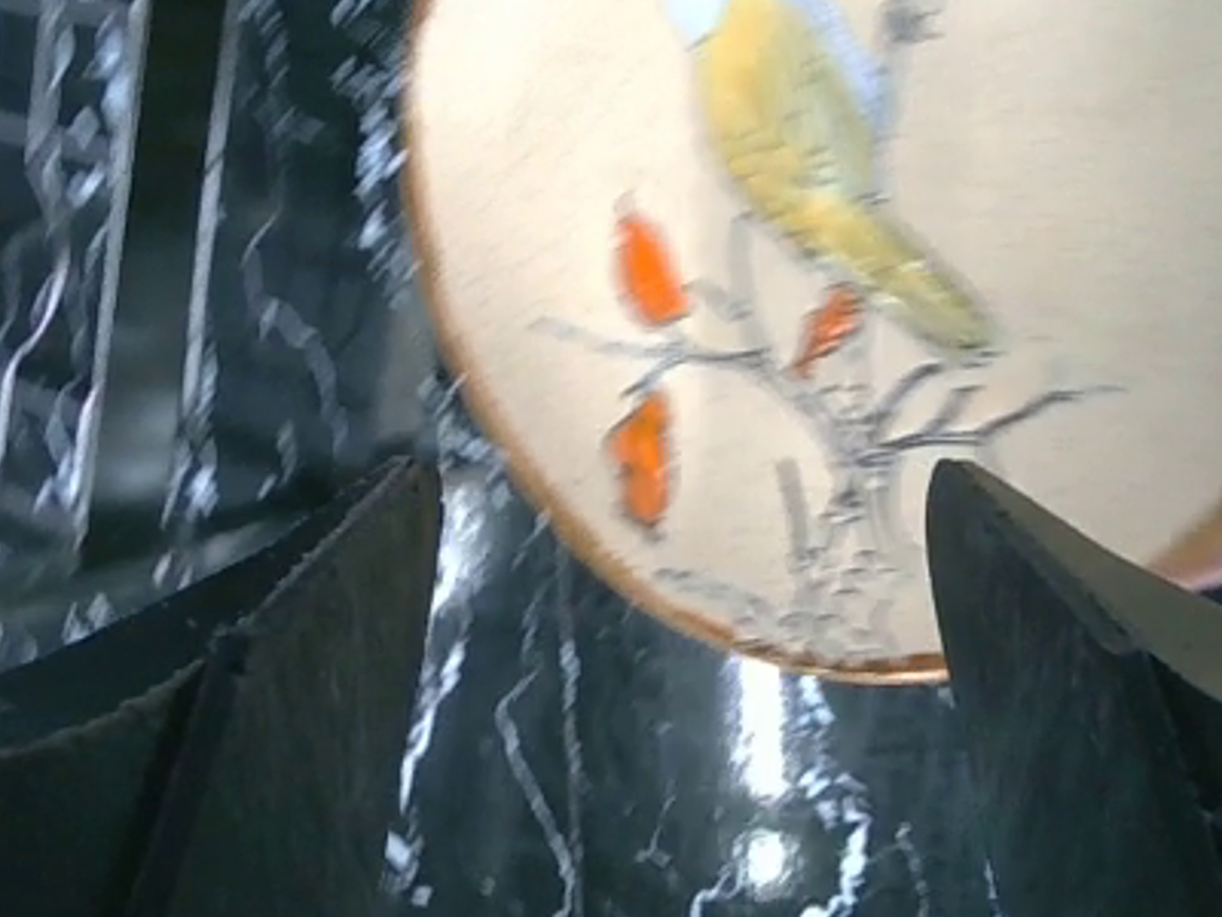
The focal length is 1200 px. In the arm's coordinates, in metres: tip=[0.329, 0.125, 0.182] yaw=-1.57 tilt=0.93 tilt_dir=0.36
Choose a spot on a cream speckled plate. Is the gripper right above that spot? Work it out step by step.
Cream speckled plate: pixel (963, 47)
Going straight down, the gripper lands at: (887, 422)
Error right in the picture ≈ 0.017 m
Error up in the picture ≈ 0.068 m
Picture right, in the arm's axes = (cos(yaw), sin(yaw)) = (cos(-1.57), sin(-1.57)) = (0.001, -1.000)
Picture up, in the arm's axes = (-sin(yaw), cos(yaw)) = (1.000, 0.001)
Move = error right · picture right + error up · picture up = 0.017 · (0.001, -1.000) + 0.068 · (1.000, 0.001) = (0.068, -0.017) m
Target = tip + move = (0.329, 0.125) + (0.068, -0.017) = (0.397, 0.108) m
Distance to move = √(0.068² + (-0.017)²) = 0.070 m
Lined up (within 0.02 m)? 0.070 ≥ 0.02, so no
